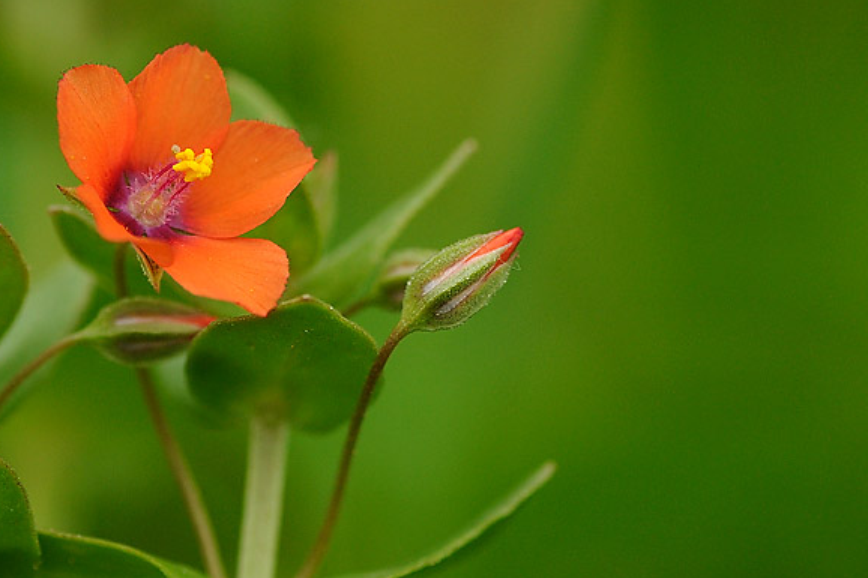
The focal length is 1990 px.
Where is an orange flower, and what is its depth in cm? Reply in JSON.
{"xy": [182, 171], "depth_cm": 9.1}
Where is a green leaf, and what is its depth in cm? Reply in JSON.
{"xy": [391, 575], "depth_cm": 9.0}
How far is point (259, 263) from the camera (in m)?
0.087
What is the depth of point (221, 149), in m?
0.091
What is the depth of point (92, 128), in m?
0.088
